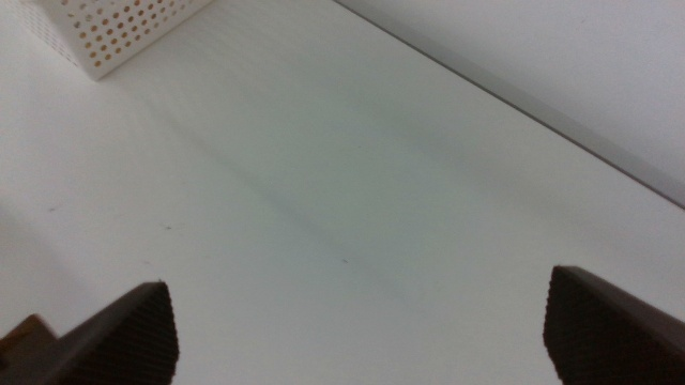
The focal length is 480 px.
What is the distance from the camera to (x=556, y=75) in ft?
2.01

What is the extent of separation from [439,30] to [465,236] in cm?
32.1

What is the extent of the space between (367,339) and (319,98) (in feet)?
0.99

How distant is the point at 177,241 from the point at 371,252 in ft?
0.68

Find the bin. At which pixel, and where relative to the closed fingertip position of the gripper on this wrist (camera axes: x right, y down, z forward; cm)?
(118, 26), offset (-27.4, -24.0, 47.8)

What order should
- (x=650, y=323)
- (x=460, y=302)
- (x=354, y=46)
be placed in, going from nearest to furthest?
(x=650, y=323), (x=460, y=302), (x=354, y=46)

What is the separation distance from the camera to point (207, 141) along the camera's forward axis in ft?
1.87

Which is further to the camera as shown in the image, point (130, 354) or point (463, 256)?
point (463, 256)

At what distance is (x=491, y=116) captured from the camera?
2.019 ft

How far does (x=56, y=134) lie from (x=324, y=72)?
0.33 m

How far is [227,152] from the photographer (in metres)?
0.56

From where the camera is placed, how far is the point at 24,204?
527 millimetres

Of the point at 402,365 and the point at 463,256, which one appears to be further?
the point at 463,256

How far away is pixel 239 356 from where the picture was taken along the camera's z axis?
454mm

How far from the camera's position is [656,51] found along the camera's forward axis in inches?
20.12

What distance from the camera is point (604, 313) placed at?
3.75 inches

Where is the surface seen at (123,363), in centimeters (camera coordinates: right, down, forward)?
(-4.4, 3.5, 10.1)

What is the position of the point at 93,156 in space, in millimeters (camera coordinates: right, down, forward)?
(-277, -44, 557)
